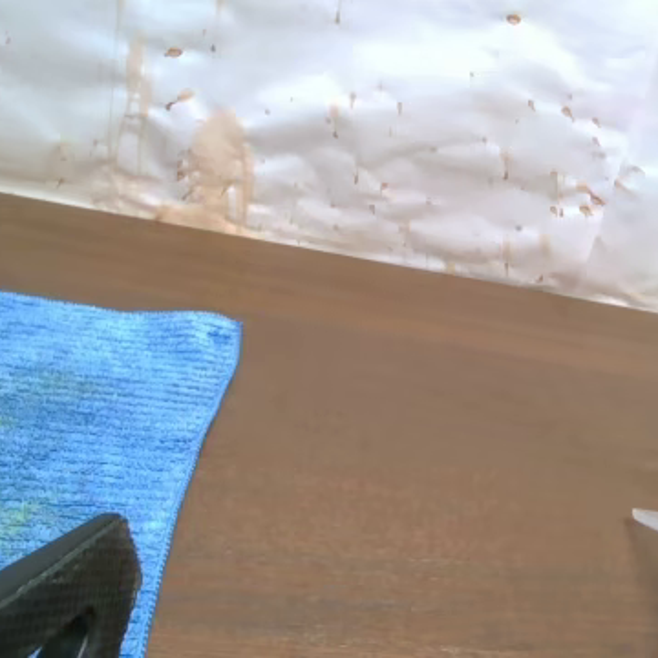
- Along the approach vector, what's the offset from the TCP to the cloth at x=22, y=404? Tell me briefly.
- Roughly 0.193 m ahead of the tips.
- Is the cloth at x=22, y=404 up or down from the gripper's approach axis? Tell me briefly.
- Go down.
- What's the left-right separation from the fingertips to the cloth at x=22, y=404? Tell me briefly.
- Looks like 0.224 m left.
